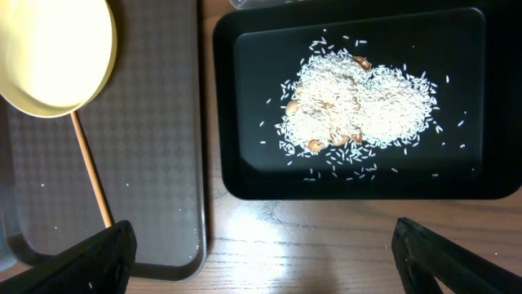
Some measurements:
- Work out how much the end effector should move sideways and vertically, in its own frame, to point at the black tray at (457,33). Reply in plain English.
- Move the gripper 19.1 centimetres to the right and 6.5 centimetres up.
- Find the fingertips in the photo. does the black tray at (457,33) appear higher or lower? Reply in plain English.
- In the photo, the black tray at (457,33) appears higher than the fingertips.
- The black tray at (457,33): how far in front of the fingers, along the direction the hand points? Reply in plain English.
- Something like 20.5 centimetres.
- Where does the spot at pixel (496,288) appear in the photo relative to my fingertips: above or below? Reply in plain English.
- In the photo, the spot at pixel (496,288) is below the fingertips.
